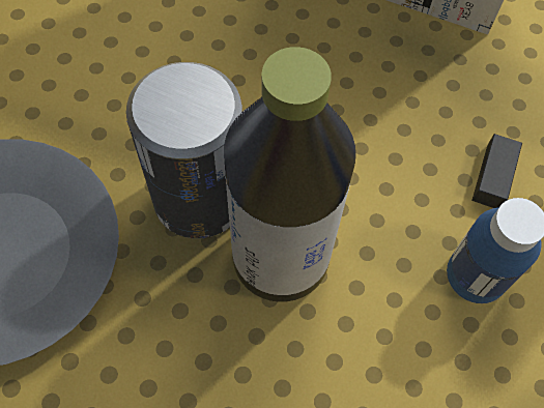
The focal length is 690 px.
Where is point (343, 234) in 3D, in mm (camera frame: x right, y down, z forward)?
(52, 22, 497)

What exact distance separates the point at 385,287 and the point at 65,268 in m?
0.221

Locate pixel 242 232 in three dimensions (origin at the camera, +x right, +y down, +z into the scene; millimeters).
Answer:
(-16, 16, 393)

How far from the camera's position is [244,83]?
0.553 m

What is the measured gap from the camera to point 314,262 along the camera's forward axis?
42.1 centimetres

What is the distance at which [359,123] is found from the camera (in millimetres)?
539

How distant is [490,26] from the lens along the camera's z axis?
1.870 feet

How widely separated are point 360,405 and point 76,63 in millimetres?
341

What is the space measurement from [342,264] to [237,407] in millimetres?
122

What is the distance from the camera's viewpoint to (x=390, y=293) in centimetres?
47.8

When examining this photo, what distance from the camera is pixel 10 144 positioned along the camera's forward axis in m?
0.503

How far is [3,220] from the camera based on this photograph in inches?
19.40

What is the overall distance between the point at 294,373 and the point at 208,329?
0.064m

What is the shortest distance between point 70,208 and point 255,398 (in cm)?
18.5

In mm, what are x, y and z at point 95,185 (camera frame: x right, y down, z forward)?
(-123, -13, 490)

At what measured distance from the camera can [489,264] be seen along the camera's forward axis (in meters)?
0.421

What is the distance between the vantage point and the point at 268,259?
40.6 centimetres
